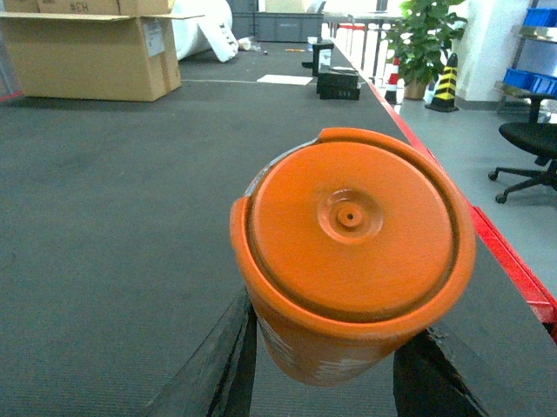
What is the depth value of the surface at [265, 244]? about 64 millimetres
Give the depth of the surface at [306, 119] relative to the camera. about 1009 millimetres
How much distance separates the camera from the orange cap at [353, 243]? about 64 millimetres
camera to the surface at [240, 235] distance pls about 65 millimetres
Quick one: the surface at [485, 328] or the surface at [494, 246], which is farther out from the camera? the surface at [494, 246]
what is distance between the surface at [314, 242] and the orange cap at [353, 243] about 7 millimetres
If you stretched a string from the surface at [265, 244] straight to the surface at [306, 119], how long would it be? about 989 millimetres
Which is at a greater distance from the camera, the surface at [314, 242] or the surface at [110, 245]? the surface at [110, 245]
